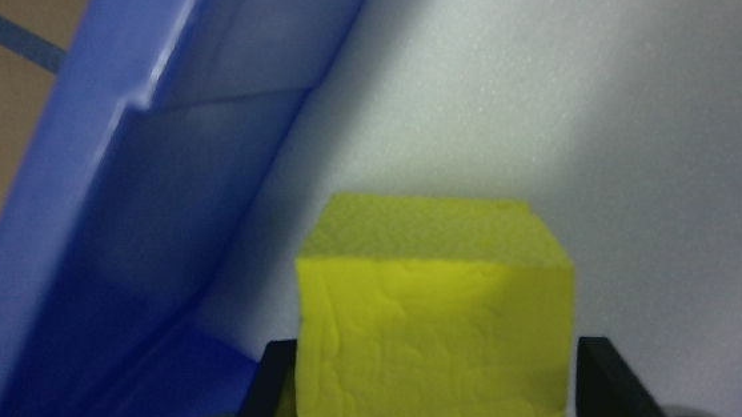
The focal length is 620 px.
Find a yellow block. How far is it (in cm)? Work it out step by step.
Location: (433, 345)
Opposite edges: (300, 328), (571, 334)
Span in pixels = √((571 - 300)² + (334 - 328)²) = 271 px
Real span ≈ 5.6 cm
Depth = focal length · real span / span in pixels = 620 · 5.6 / 271 = 12.8 cm
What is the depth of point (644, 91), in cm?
17.9
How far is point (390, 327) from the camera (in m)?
0.128
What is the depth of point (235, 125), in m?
0.131
